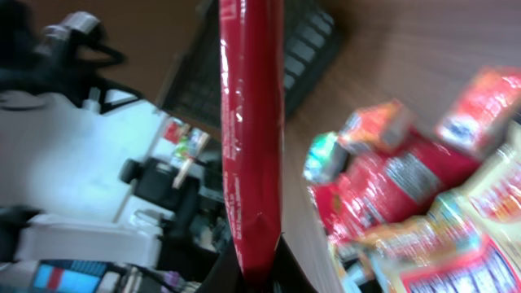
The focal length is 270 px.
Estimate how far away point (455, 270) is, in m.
0.190
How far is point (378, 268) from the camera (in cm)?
23.1
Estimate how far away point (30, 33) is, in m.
0.383
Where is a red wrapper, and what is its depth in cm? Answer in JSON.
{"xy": [252, 118], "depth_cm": 5.9}
